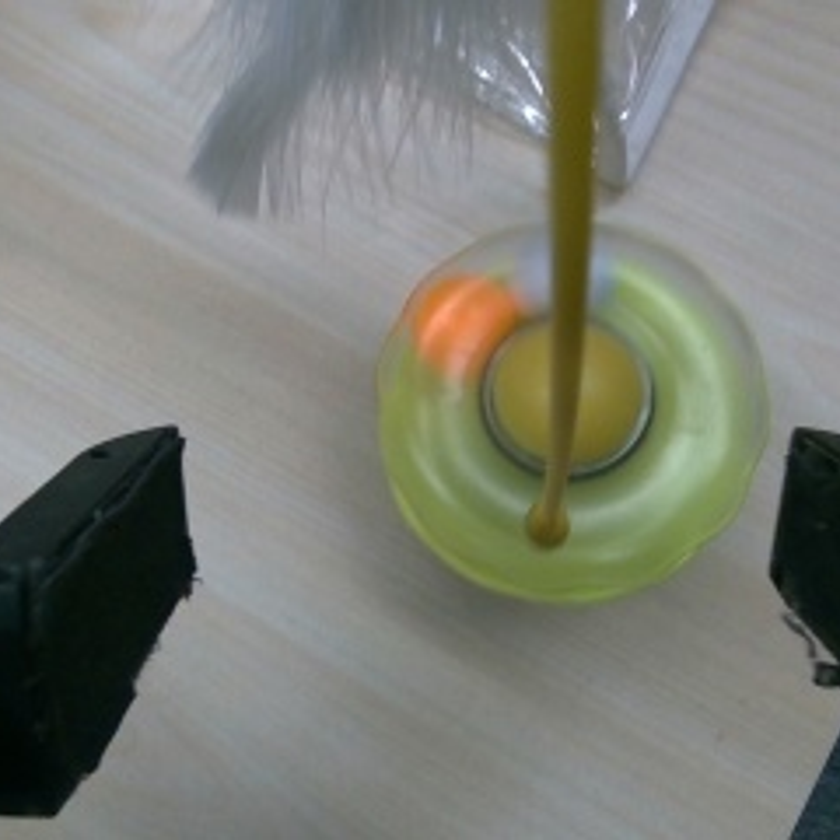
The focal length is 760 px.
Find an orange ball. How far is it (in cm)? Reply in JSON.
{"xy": [463, 306], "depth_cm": 17.2}
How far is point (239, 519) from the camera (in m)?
0.222
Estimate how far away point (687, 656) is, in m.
0.212
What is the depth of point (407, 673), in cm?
21.5
